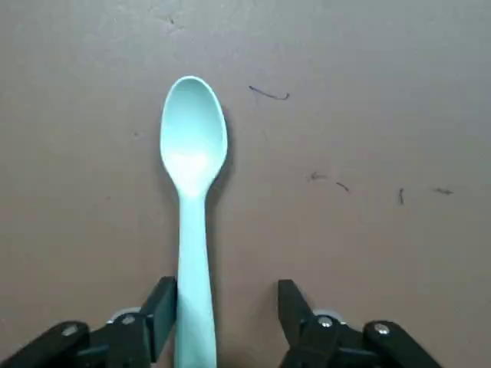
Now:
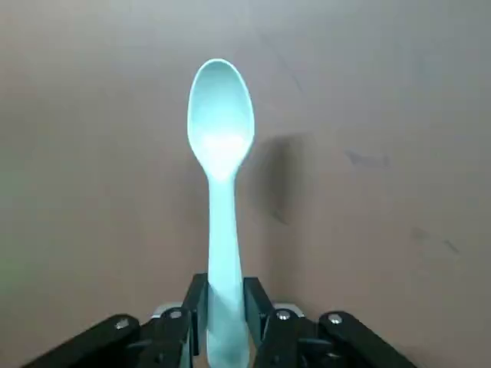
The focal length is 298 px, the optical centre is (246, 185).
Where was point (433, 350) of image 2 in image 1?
[317, 291]
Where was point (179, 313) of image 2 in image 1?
on the gripper
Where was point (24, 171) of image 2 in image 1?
out of view
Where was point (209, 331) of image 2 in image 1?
moved
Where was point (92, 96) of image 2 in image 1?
out of view
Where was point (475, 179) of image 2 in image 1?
[365, 110]
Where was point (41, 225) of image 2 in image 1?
out of view
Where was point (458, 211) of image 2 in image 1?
[349, 143]
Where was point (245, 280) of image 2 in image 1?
on the gripper
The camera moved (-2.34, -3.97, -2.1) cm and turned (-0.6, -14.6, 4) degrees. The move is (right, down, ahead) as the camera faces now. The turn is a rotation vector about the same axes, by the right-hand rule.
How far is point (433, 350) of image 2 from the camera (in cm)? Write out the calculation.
Match in image 1: (317, 291)
Lens distortion: small
With the camera's turn undone = (317, 291) rotated by (0.6, 14.6, -4) degrees = (412, 290)
Disparity in y = 290 − 350 = -60 px
Pixels from centre = 290 − 185 = 105 px
Depth = (focal length × move down − pixels from centre × move ahead) ÷ disparity = (298 × (-3.97) − 105 × (-2.1)) ÷ (-60) = (-1183.06 − (-220.5)) ÷ (-60) = -962.56 ÷ (-60) = 16.0 cm
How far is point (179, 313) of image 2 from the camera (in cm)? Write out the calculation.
Match in image 1: it moves with the camera, so can't triangulate
Depth by eye ≈ 10.8 cm
